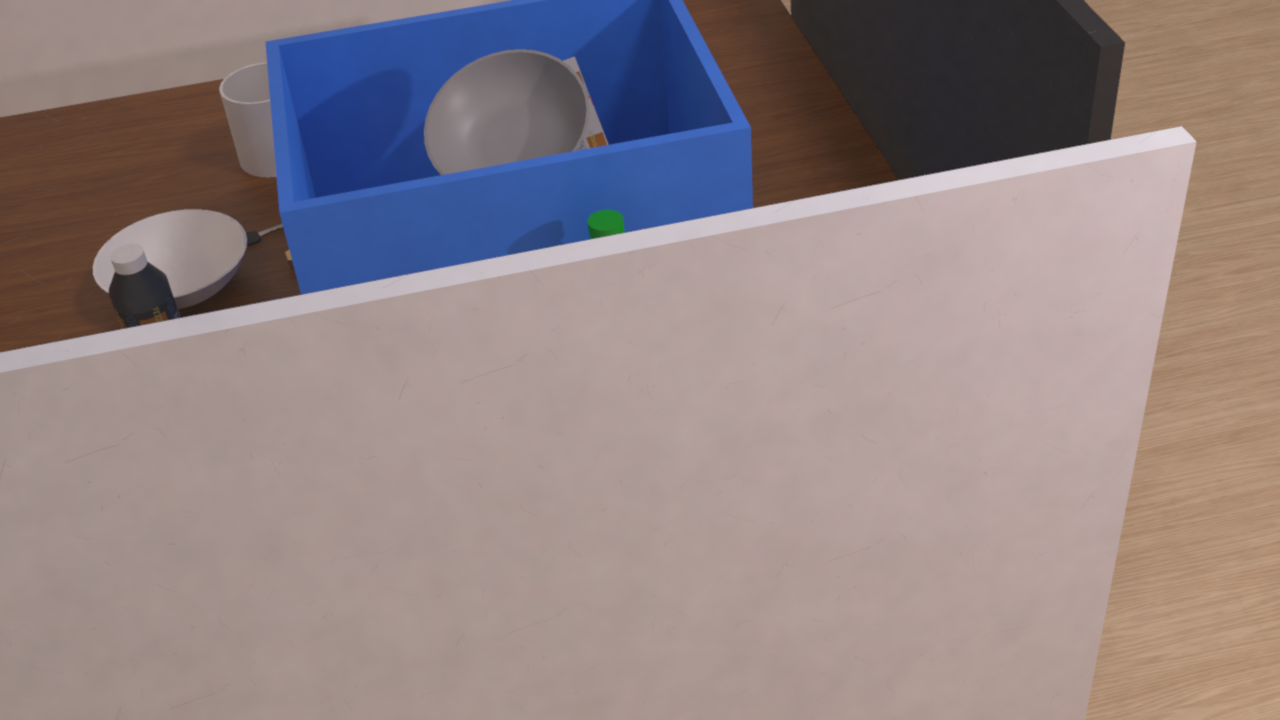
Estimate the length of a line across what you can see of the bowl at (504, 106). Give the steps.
Actual span ≈ 15.0 cm
Endpoints: (425, 121), (586, 92)
Span in pixels = sqrt((586 - 425)^2 + (121 - 92)^2) = 164 px
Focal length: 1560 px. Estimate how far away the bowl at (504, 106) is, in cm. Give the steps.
Distance = focal length * actual span / span in pixels = 1560 * 15.0 / 164 = 142.7 cm
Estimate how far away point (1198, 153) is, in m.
2.816
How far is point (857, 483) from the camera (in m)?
1.175
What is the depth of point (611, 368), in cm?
104.7
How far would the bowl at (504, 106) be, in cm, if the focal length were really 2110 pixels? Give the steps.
Distance = focal length * actual span / span in pixels = 2110 * 15.0 / 164 = 193.0 cm
